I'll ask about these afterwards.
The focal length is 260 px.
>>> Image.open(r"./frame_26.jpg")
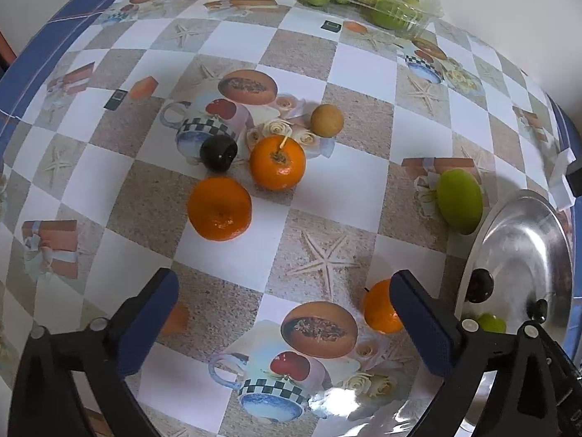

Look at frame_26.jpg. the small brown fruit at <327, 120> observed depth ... 18.1 cm
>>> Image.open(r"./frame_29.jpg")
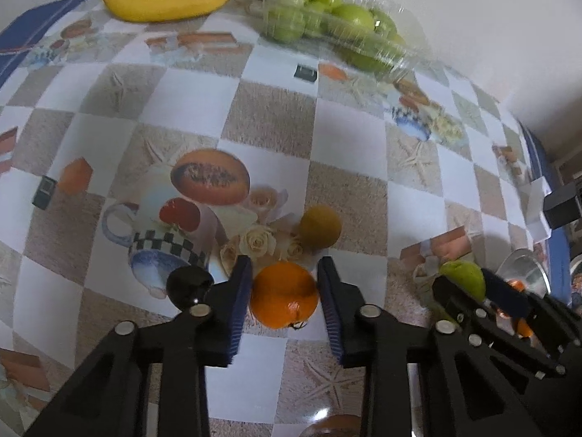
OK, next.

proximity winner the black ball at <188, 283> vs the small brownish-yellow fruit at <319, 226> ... the black ball
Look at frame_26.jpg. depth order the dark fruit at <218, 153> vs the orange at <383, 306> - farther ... the dark fruit
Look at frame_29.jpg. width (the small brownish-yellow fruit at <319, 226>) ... 2.9 cm
